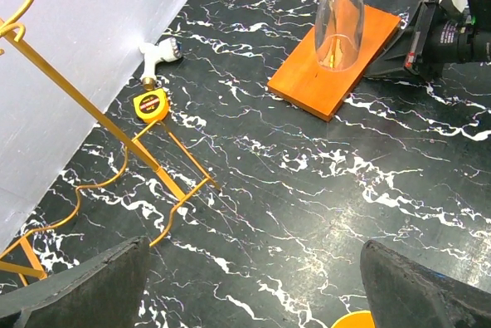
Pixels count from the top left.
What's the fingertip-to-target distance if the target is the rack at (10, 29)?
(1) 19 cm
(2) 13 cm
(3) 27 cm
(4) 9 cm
(3) 27 cm

